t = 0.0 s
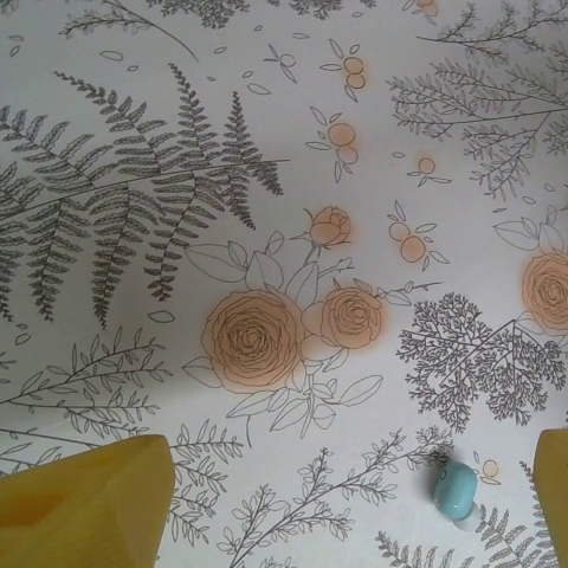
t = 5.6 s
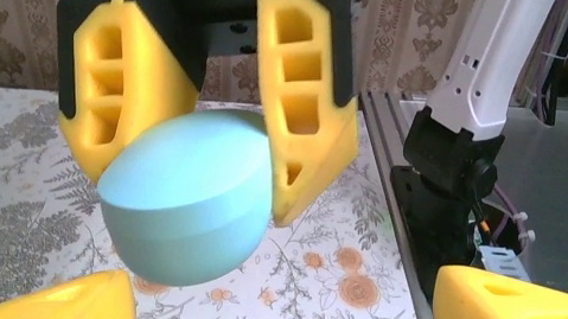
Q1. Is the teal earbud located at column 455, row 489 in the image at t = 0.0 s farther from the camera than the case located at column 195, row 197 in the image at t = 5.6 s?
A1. yes

